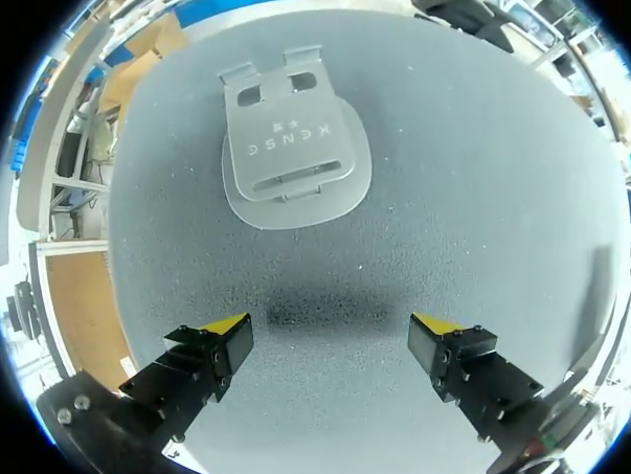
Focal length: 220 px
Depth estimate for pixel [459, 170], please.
116 mm
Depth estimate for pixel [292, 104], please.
99 mm
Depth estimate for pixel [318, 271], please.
119 mm
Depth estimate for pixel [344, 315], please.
118 mm
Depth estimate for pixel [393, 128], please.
118 mm
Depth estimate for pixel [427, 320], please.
89 mm
